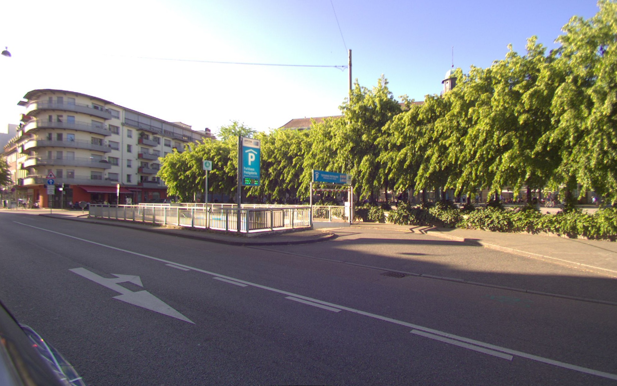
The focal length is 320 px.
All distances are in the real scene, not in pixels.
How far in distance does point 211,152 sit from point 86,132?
108ft

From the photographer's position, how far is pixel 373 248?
10474mm

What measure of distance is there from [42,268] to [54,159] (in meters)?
55.4

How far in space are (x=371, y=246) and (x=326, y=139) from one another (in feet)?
41.4

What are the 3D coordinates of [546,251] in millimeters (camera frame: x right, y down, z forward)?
(6604, 1585, 8738)

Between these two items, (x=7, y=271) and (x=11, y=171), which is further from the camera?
(x=11, y=171)

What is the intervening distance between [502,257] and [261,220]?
842cm

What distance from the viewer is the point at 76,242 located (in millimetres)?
11698

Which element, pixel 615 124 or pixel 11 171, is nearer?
pixel 615 124

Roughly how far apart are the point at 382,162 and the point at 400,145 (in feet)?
4.65

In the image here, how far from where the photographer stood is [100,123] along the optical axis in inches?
2189

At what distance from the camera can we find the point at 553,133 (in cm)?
1137

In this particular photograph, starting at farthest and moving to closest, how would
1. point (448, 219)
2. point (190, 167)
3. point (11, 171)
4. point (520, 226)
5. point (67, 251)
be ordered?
point (11, 171)
point (190, 167)
point (448, 219)
point (520, 226)
point (67, 251)

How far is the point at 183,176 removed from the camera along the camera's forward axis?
3345 centimetres

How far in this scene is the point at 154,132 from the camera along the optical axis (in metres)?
68.1

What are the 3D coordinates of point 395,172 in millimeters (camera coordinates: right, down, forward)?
(4692, -977, 16441)

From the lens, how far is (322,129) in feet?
73.9

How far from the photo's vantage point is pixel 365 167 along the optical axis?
17967 mm

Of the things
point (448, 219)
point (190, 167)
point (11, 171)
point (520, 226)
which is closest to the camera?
point (520, 226)

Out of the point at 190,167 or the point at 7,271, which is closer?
the point at 7,271

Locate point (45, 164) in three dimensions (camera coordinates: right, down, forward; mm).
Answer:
(-39721, -4077, 49240)

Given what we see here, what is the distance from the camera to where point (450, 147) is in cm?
1485

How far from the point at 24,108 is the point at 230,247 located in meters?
69.2
